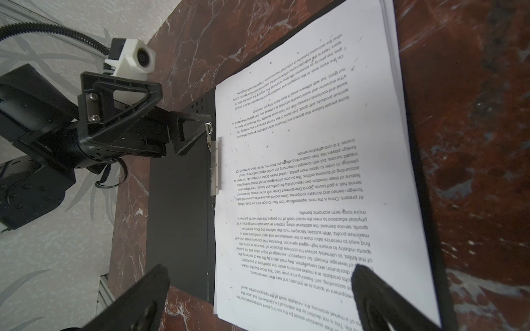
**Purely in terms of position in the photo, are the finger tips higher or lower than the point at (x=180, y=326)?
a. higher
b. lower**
a.

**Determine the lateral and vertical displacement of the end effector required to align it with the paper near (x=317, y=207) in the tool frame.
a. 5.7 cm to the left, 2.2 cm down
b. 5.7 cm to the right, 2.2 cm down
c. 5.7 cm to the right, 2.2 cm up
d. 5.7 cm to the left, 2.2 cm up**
b.

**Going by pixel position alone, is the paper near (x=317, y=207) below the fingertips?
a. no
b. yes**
a.

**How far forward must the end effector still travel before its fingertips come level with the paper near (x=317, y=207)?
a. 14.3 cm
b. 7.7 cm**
b.

